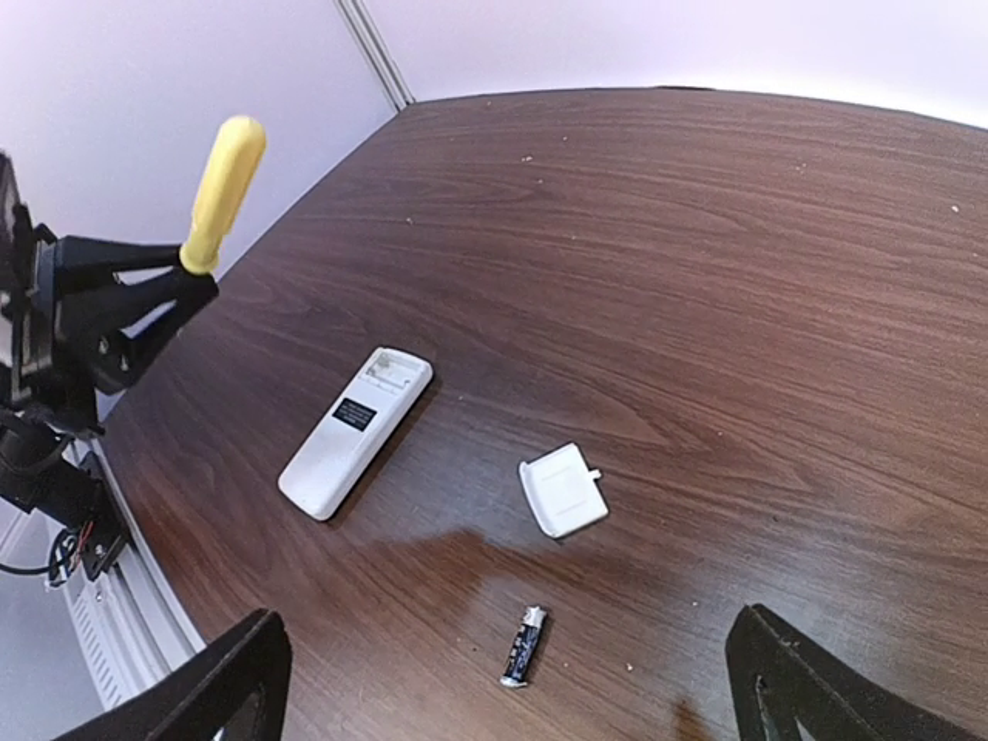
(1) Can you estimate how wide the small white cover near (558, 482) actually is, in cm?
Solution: 4.1 cm.
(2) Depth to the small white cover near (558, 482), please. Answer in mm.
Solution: 283 mm.
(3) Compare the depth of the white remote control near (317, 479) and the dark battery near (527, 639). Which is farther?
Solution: The white remote control.
